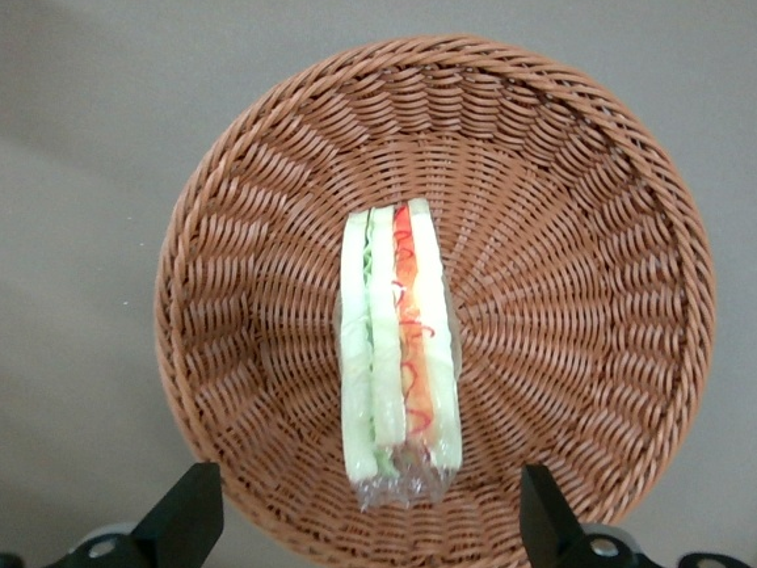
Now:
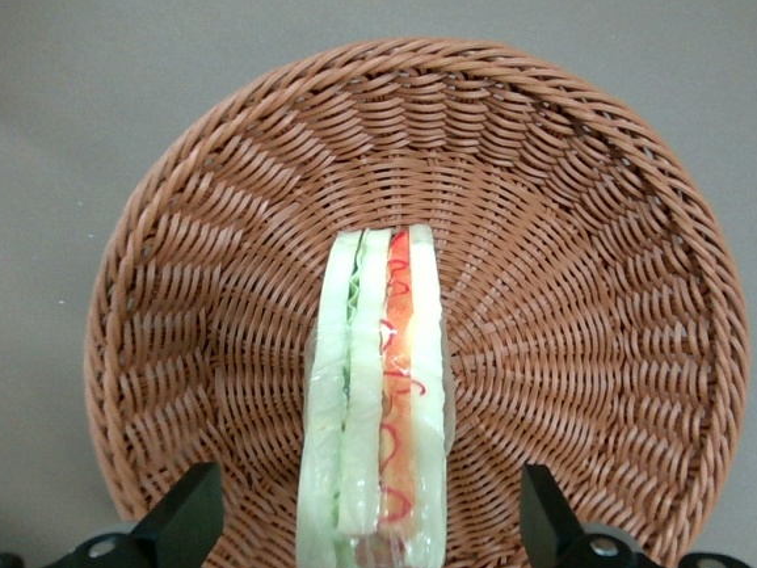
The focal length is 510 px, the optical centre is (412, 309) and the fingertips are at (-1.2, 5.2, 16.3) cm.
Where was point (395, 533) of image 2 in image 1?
[420, 441]
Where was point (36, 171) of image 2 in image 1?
[90, 195]
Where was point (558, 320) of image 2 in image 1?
[548, 267]
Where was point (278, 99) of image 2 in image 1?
[285, 107]
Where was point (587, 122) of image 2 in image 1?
[549, 92]
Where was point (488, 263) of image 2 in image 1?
[481, 224]
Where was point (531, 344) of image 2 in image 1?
[527, 290]
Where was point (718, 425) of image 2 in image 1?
[692, 340]
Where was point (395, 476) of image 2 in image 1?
[416, 399]
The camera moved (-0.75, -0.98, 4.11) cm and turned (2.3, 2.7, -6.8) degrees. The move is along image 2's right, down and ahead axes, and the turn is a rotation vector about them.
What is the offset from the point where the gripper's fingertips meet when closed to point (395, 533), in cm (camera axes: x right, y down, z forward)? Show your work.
Match in image 1: (420, 441)
Lens distortion: small
Corrected for the turn = (420, 441) rotated by (-2.3, -2.7, 6.8) degrees = (379, 462)
Parallax in y = 462 - 533 = -71 px
Pixels from centre = 462 - 309 = 153 px
Depth = (focal length · move down - pixels from centre · move ahead) / parallax = (510 · (-0.98) - 153 · 4.11) / (-71) = (-499.8 - 628.83) / (-71) = -1128.63 / (-71) = 15.9 cm
Right of the camera = (x - centre x) · depth / focal length = (395 - 412) · 15.9 / 510 = -0.5 cm
Down from the camera = (y - centre y) · depth / focal length = (533 - 309) · 15.9 / 510 = 7.0 cm
From the fingertips = (right, down, depth) - fingertips = (-0.5, 7.0, 15.9) - (-1.2, 5.2, 16.3) = (0.7, 1.8, -0.4) cm
Would closing now pinch that exact spot? maybe
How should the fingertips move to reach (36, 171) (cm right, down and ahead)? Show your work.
Match in image 1: (90, 195)
Lens distortion: small
Corrected for the turn = (90, 195) rotated by (-2.3, -2.7, 6.8) degrees = (74, 174)
Parallax in x = 74 - 36 = 38 px
Pixels from centre = 74 - 412 = -338 px
Depth = (focal length · move right - pixels from centre · move ahead) / parallax = (510 · (-0.75) - (-338) · 4.11) / 38 = (-382.5 - (-1389.18)) / 38 = 1006.68 / 38 = 26.5 cm
Right of the camera ≈ -19.7 cm
Down from the camera ≈ -7.3 cm
From the fingertips = (right, down, depth) - fingertips = (-19.7, -7.3, 26.5) - (-1.2, 5.2, 16.3) = (-18.5, -12.5, 10.2) cm
Would closing now pinch that exact spot? no
